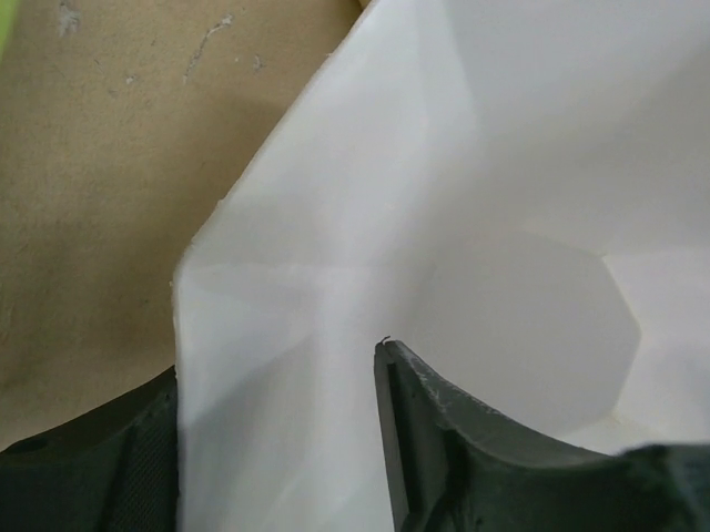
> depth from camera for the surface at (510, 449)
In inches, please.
Estimated at 2.7 in.
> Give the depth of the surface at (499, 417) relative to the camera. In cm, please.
Looks like 8.7 cm.
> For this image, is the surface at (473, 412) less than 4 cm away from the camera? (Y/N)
N
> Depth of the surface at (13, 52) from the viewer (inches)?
Looks like 4.6 in.
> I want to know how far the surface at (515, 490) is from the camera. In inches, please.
2.0 in.
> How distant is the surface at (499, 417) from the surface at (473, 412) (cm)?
I get 0.5 cm.
